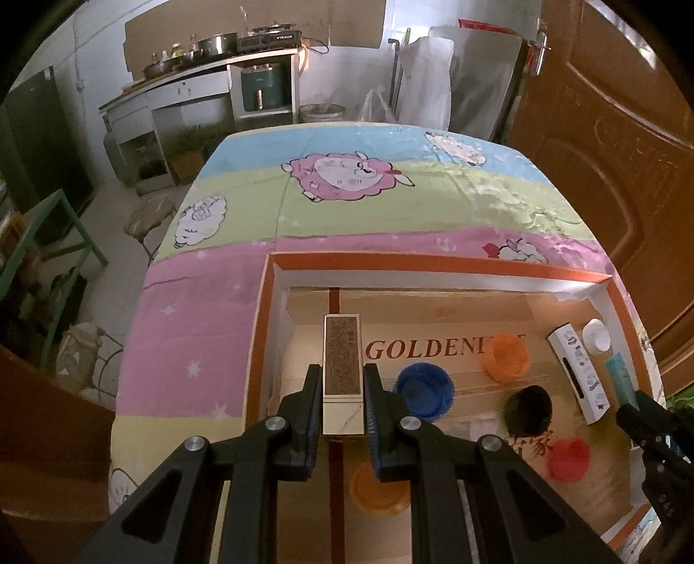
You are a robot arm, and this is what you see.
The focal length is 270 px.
Range to the orange-rimmed cardboard tray located at (390, 262)? I need it in cm. Leave out the unit.
15.1

is the camera less than 9.1 cm away from the sheep-print cloth located at (347, 204)
Answer yes or no.
No

Is the yellow-orange cap located at (377, 490) or is the spot at (195, 168) the farther one from the camera?
spot at (195, 168)

I want to know how far the sheep-print cloth located at (347, 204) is from the orange-rimmed cardboard tray located at (390, 262). I need it in cm. Leave out the unit.
10.0

